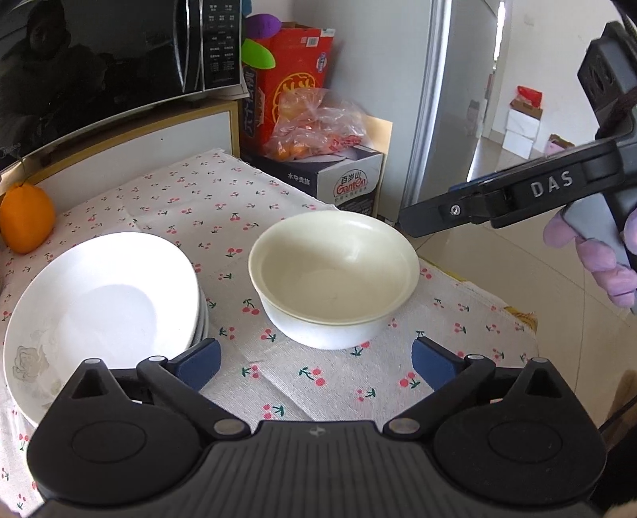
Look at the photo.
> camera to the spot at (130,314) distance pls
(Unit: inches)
around 7.7in
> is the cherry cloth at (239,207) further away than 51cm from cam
no
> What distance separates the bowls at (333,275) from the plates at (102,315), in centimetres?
around 19.7cm
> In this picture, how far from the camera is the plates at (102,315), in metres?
around 0.190m
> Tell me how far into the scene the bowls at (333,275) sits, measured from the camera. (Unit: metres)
around 0.247m
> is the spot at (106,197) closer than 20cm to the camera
no
